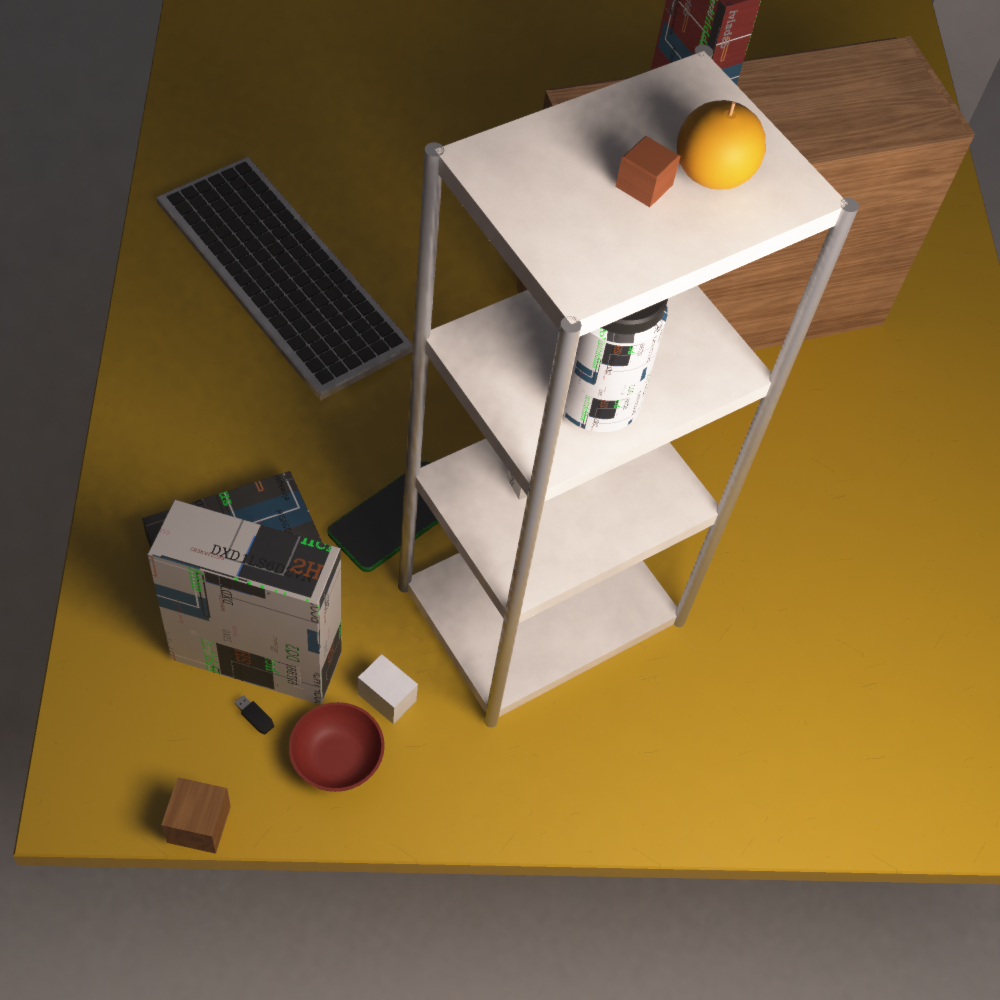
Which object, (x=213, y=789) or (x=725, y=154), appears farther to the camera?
(x=213, y=789)

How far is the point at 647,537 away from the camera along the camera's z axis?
1.32 m

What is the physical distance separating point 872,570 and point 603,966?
890 millimetres

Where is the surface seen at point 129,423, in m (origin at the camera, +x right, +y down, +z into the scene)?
(-0.407, -0.084, 1.601)

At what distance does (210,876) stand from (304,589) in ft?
3.53

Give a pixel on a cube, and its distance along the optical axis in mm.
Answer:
(647, 171), 969 mm

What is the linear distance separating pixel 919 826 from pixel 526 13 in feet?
4.01

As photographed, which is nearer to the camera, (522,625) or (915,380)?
(522,625)

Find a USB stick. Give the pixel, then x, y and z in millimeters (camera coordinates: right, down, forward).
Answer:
[254, 715], at (-240, 210, 1421)

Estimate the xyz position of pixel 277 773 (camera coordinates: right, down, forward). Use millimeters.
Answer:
(-214, 263, 1399)

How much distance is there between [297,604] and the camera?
1.28 m

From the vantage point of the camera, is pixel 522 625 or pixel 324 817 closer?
pixel 324 817

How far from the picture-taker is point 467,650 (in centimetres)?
146.8

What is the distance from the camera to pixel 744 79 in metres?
1.53

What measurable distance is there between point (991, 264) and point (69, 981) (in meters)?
1.61

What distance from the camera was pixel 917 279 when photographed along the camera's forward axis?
1821 millimetres

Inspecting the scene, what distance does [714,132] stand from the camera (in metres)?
0.96

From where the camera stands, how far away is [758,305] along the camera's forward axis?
5.443 feet

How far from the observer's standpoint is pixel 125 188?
2.92 m
